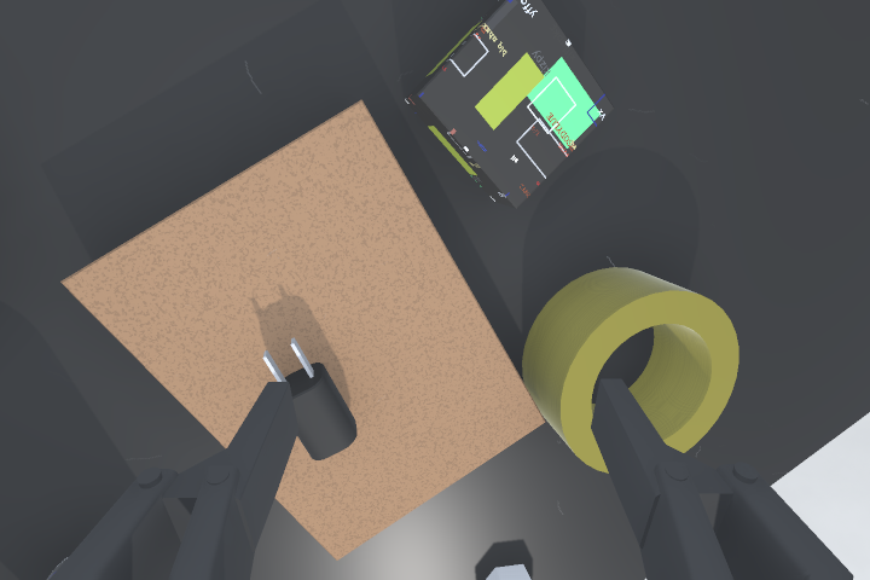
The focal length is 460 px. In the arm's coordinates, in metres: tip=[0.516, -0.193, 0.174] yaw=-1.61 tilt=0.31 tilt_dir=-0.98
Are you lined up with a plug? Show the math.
Plug: pixel (317, 407)
Where the gripper would land: (394, 306)
Gap right in the image: about -0.039 m
Gap up in the image: about -0.034 m
Image right, in the arm's axes = (cos(yaw), sin(yaw)) = (cos(-1.61), sin(-1.61)) = (-0.039, -0.999)
Image up, in the arm's axes = (-sin(yaw), cos(yaw)) = (0.999, -0.039)
Move = gap right * image right + gap up * image up = -0.039 * (-0.039, -0.999) + (-0.034) * (0.999, -0.039) = (-0.032, 0.040) m
Target = tip + move = (0.516, -0.193) + (-0.032, 0.040) = (0.484, -0.153) m
Distance to move = sqrt((-0.032)^2 + 0.040^2) = 0.051 m
Lined up (within 0.02 m)? 0.051 >= 0.02, so no
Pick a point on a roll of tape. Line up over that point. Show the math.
Roll of tape: pixel (671, 373)
Where the gripper would land: (394, 306)
Gap right in the image: about 0.176 m
Gap up in the image: about -0.065 m
Image right, in the arm's axes = (cos(yaw), sin(yaw)) = (cos(-1.61), sin(-1.61)) = (-0.039, -0.999)
Image up, in the arm's axes = (-sin(yaw), cos(yaw)) = (0.999, -0.039)
Move = gap right * image right + gap up * image up = 0.176 * (-0.039, -0.999) + (-0.065) * (0.999, -0.039) = (-0.072, -0.173) m
Target = tip + move = (0.516, -0.193) + (-0.072, -0.173) = (0.444, -0.366) m
Distance to move = sqrt((-0.072)^2 + (-0.173)^2) = 0.187 m
Lined up already (within 0.02 m)? 0.187 >= 0.02, so no
